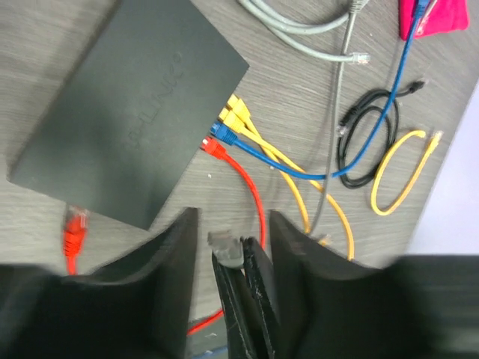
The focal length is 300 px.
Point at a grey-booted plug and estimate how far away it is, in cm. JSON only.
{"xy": [227, 247], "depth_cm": 15.4}
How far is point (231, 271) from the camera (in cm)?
16.1
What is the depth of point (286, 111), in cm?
31.4
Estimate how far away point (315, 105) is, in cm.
33.7
